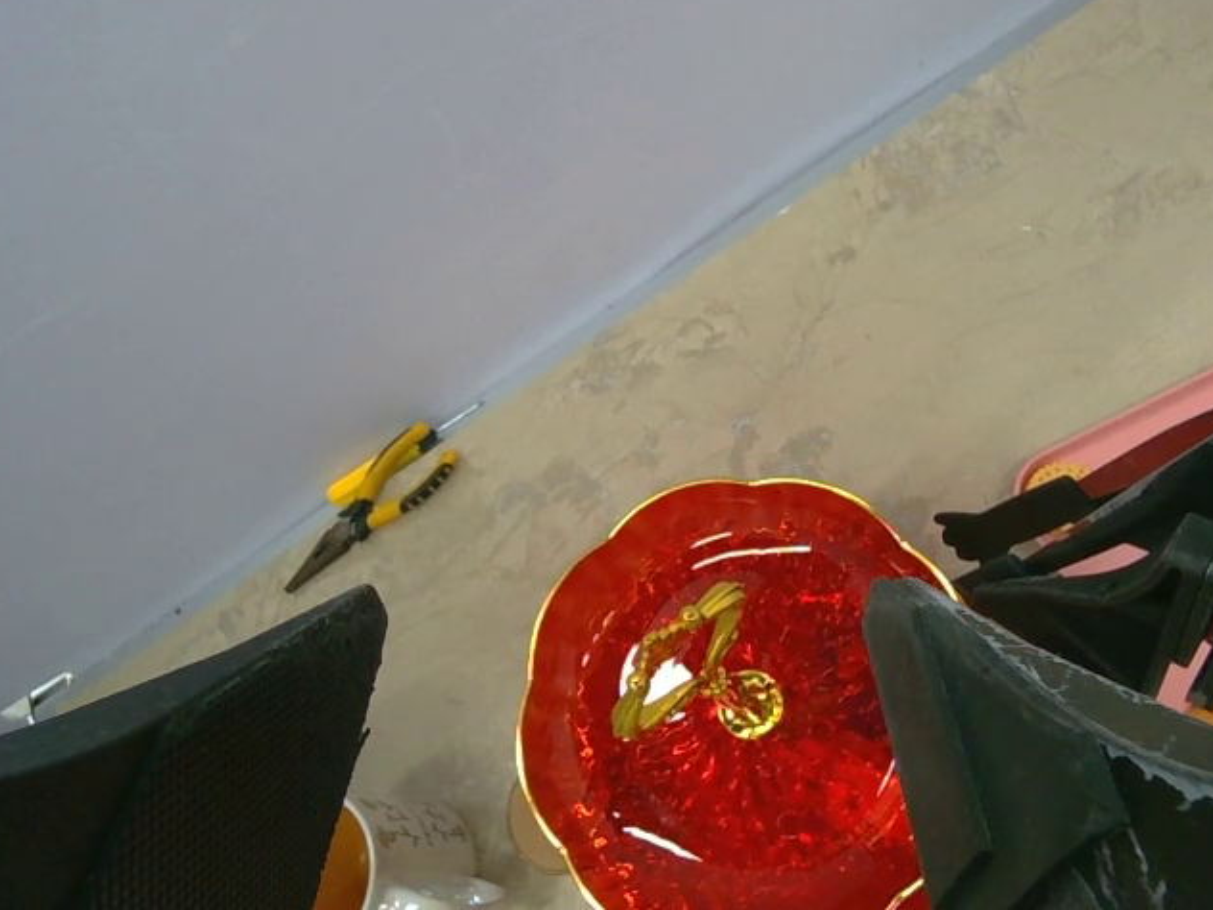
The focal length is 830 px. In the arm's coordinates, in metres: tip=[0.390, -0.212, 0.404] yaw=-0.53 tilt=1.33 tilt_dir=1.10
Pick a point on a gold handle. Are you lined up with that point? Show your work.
Gold handle: at (745, 699)
Spot straight below the gripper: (764, 737)
Offset right in the image ≈ -0.005 m
Offset up in the image ≈ 0.013 m
Image right, in the arm's axes = (cos(yaw), sin(yaw)) = (cos(-0.53), sin(-0.53)) = (0.863, -0.506)
Image up, in the arm's axes = (-sin(yaw), cos(yaw)) = (0.506, 0.863)
Move = offset right × image right + offset up × image up = -0.005 × (0.863, -0.506) + 0.013 × (0.506, 0.863) = (0.002, 0.014) m
Target = tip + move = (0.390, -0.212) + (0.002, 0.014) = (0.392, -0.198) m
Length of the move = √(0.002² + 0.014²) = 0.014 m
Lined up (within 0.02 m)? 0.014 < 0.02, so yes
